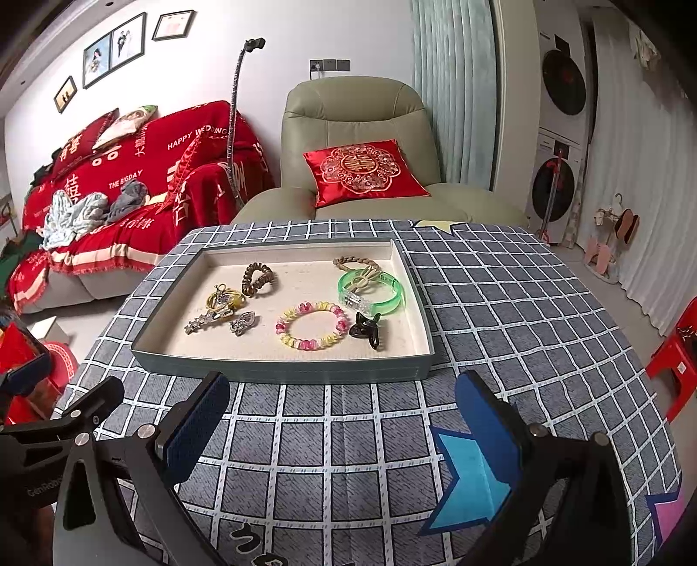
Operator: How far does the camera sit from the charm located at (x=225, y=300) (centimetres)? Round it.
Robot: about 30cm
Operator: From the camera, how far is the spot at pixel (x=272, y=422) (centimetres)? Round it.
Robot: about 19cm
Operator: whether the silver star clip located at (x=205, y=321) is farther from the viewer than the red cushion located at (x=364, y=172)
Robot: no
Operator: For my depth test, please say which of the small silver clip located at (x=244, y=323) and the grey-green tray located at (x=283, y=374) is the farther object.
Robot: the small silver clip
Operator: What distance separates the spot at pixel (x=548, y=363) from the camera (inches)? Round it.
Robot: about 9in
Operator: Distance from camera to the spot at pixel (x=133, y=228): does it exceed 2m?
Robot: no
